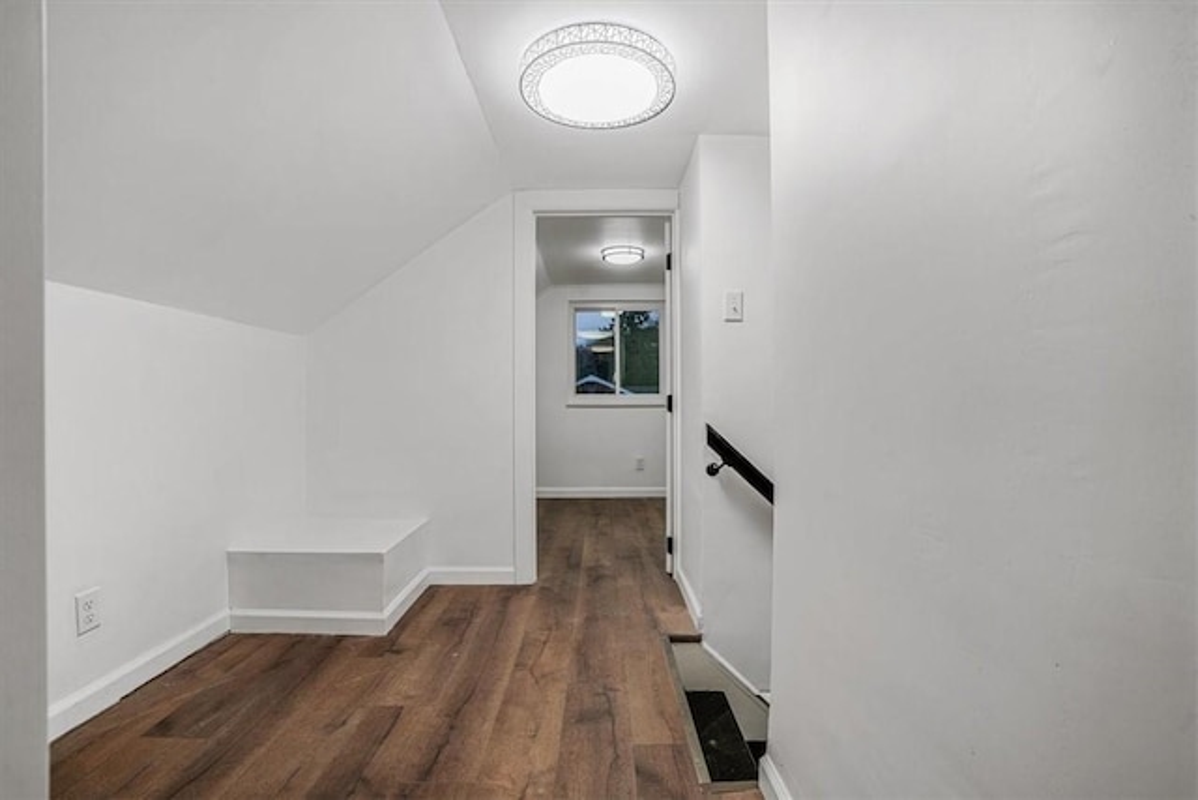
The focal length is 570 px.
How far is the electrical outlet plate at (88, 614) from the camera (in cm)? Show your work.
Opposite edges: (86, 589), (89, 632)
Real size ≈ 12.8 cm
Apparent size = sqrt((89 - 86)^2 + (632 - 589)^2) = 43 px
Distance from the camera = focal length * real size / apparent size = 570 * 12.8 / 43 = 169.7 cm
